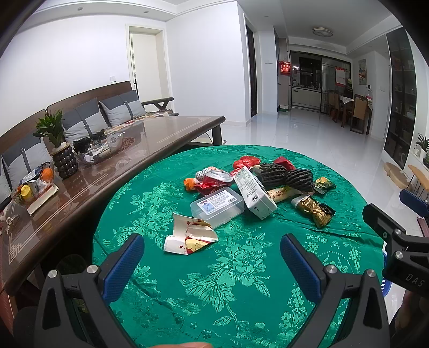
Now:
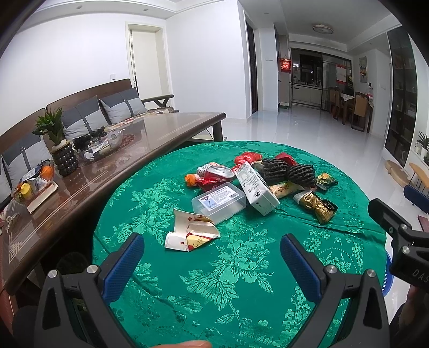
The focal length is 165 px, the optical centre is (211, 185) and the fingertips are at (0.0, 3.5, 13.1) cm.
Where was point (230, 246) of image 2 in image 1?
[228, 249]
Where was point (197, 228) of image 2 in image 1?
[196, 232]
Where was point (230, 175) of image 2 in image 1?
[229, 179]
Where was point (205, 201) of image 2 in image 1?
[203, 205]
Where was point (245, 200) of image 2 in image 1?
[243, 205]
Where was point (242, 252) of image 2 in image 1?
[240, 255]
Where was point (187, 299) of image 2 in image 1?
[185, 302]
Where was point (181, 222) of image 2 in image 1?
[180, 226]
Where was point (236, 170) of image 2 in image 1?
[235, 174]
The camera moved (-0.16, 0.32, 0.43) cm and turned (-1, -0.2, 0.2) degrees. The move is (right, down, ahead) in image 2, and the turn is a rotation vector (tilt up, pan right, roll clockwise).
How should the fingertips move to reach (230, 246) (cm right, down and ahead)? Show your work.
Match in image 1: (228, 249)
Lens distortion: small
Corrected for the turn = (228, 249) rotated by (1, 0.2, -0.2) degrees = (229, 246)
Disparity in x = 229 − 230 = -1 px, too small to triangulate
Depth by eye ≈ 24.7 cm
Right of the camera ≈ 3.0 cm
Down from the camera ≈ 9.6 cm
From the fingertips = (right, down, depth) − fingertips = (3.0, 9.6, 24.7) − (0.0, 3.5, 13.1) = (3.0, 6.1, 11.6) cm
If I closed now, would that point be between the fingertips? no
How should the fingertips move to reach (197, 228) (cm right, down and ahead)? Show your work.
Match in image 1: (196, 232)
Lens distortion: small
Corrected for the turn = (196, 232) rotated by (1, 0.2, -0.2) degrees = (197, 229)
Disparity in y = 229 − 228 = 1 px, too small to triangulate
Depth by eye ≈ 26.8 cm
Right of the camera ≈ -2.3 cm
Down from the camera ≈ 7.3 cm
From the fingertips = (right, down, depth) − fingertips = (-2.3, 7.3, 26.8) − (0.0, 3.5, 13.1) = (-2.3, 3.8, 13.7) cm
If I closed now, would that point be between the fingertips? no
